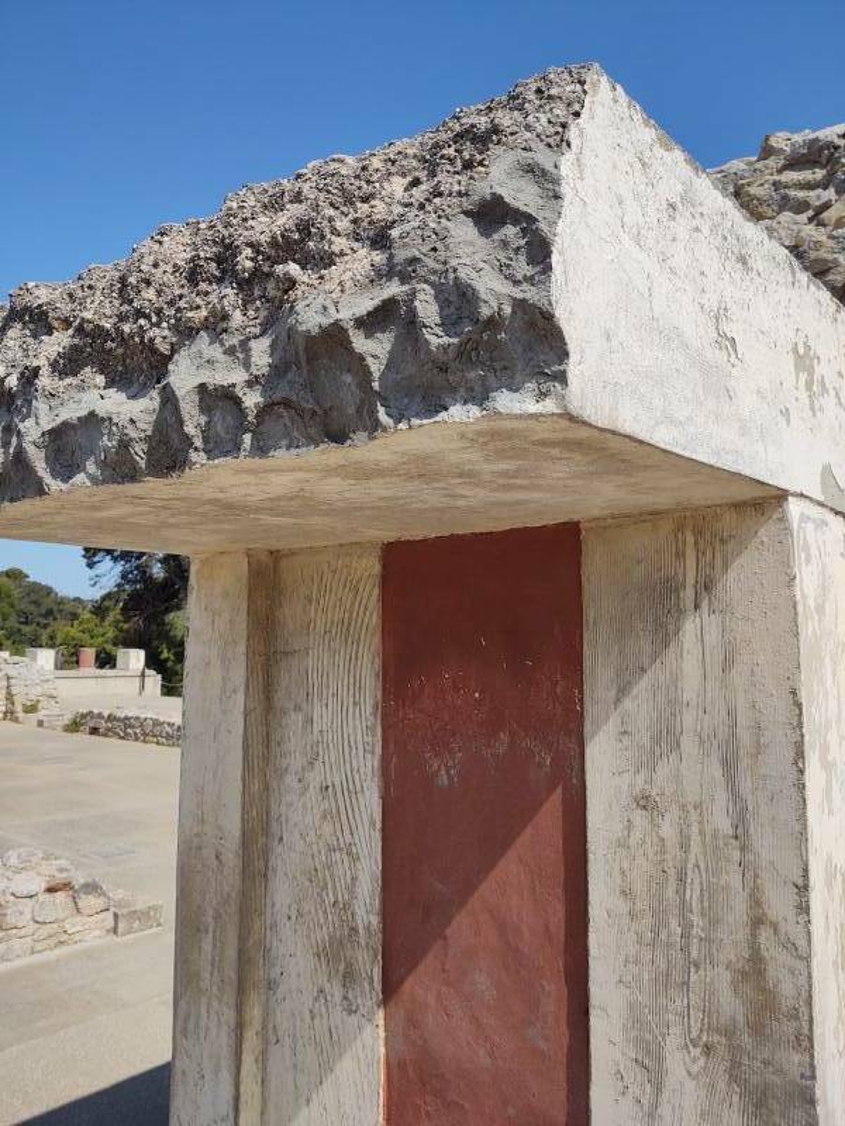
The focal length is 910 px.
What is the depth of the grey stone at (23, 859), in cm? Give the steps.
Edge pixels: (0, 857), (41, 859)
Real size ≈ 28.7 cm
Size in pixels = sqrt((41 - 0)^2 + (859 - 857)^2) = 41 px
Depth = focal length * real size / size in pixels = 910 * 28.7 / 41 = 637.0 cm
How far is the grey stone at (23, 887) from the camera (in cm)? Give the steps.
Edge pixels: (8, 885), (43, 885)
Real size ≈ 22.4 cm
Size in pixels = 43 - 8 = 35 px
Depth = focal length * real size / size in pixels = 910 * 22.4 / 35 = 582.4 cm
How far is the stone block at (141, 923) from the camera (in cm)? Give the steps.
Edge pixels: (113, 925), (163, 915)
Real size ≈ 34.1 cm
Size in pixels = sqrt((163 - 113)^2 + (925 - 915)^2) = 51 px
Depth = focal length * real size / size in pixels = 910 * 34.1 / 51 = 608.5 cm
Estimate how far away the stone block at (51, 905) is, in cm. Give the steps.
Edge pixels: (32, 910), (75, 910)
Real size ≈ 27.4 cm
Size in pixels = 75 - 32 = 43 px
Depth = focal length * real size / size in pixels = 910 * 27.4 / 43 = 579.9 cm
